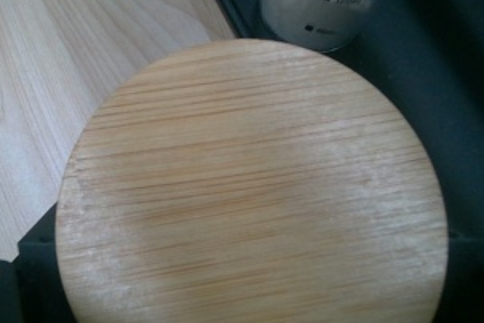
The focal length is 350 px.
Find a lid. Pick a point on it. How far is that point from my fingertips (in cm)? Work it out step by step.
Where the fingertips would meet: pixel (225, 191), depth ≈ 11.2 cm
Lid: pixel (249, 202), depth ≈ 5.3 cm
Ahead = object depth − fingertip depth = 5.3 − 11.2 = -5.9 cm
Right of the fingertips ≈ -0.1 cm
Down from the fingertips ≈ -0.2 cm
Straight-line distance = √(ahead² + right² + down²) = √((-5.9)² + (-0.1)² + (-0.2)²) = 5.9 cm
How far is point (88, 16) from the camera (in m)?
0.206
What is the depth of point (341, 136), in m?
0.055
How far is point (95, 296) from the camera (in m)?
0.052
